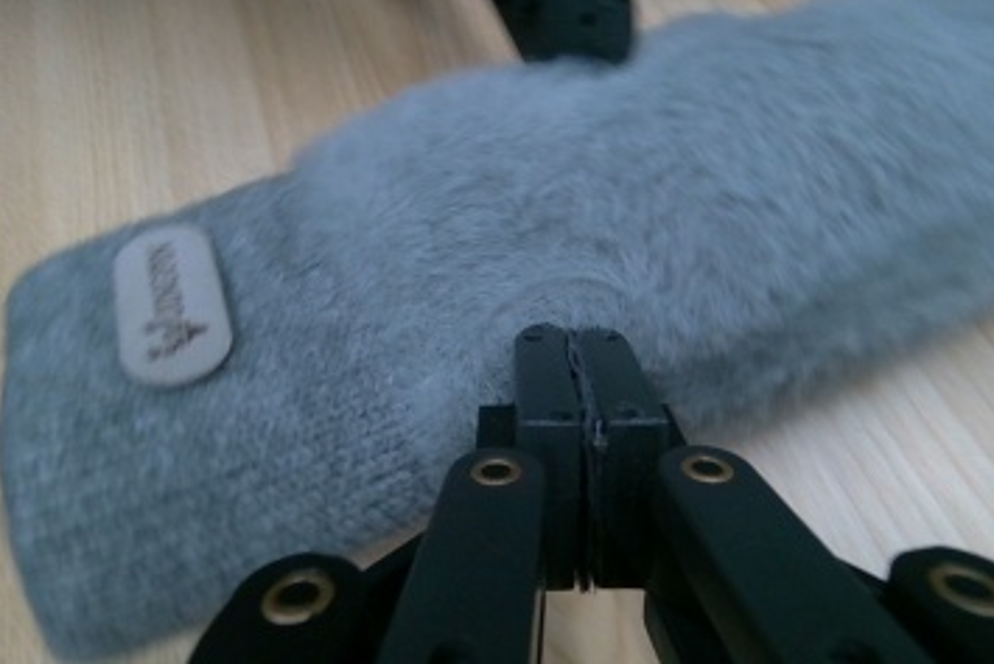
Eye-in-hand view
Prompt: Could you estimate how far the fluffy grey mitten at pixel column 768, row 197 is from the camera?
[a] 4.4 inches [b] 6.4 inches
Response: a

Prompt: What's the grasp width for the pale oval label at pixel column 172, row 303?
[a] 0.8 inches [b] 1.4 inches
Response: a

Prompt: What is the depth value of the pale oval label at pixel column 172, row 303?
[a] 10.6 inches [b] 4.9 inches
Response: b

